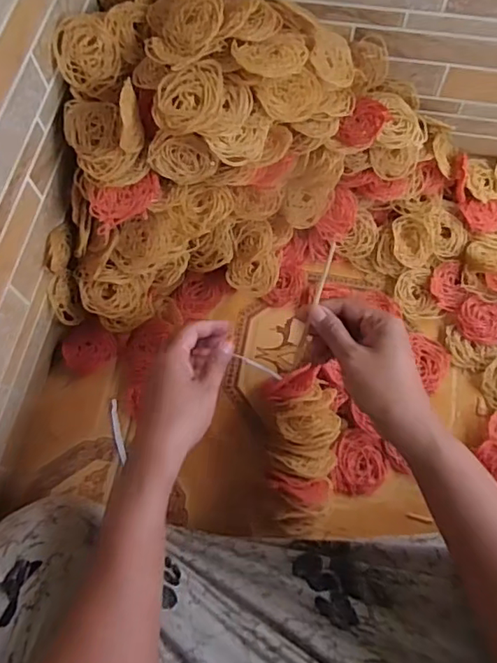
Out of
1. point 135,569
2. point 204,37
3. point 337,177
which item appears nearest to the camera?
point 135,569

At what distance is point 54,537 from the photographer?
0.455 meters

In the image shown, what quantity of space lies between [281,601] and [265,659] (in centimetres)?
4.5

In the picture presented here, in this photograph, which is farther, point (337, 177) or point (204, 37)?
point (337, 177)

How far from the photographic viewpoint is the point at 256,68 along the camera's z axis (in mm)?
434

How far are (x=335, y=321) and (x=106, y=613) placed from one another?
10.28 inches

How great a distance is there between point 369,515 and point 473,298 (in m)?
0.257

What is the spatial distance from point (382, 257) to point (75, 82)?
0.375m

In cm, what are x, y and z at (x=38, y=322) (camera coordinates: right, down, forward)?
(-21.2, -1.5, 56.2)

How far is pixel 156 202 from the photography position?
50.0cm

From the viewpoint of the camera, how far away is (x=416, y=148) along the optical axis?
58.9 cm

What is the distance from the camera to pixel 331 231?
623 mm

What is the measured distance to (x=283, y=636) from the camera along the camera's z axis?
0.439 meters

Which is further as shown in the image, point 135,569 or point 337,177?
point 337,177

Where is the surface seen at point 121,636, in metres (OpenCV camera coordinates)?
(-0.081, 0.192, 0.380)

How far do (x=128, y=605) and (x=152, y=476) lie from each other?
0.268 ft

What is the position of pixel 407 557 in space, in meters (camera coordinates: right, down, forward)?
(0.127, 0.175, 0.462)

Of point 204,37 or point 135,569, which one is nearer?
point 135,569

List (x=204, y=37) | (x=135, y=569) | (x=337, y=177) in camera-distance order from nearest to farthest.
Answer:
(x=135, y=569), (x=204, y=37), (x=337, y=177)

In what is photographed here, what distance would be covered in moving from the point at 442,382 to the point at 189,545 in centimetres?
30.5

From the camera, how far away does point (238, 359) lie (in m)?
0.612

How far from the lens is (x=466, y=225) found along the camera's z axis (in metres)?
0.641

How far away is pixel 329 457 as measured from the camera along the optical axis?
54.4cm
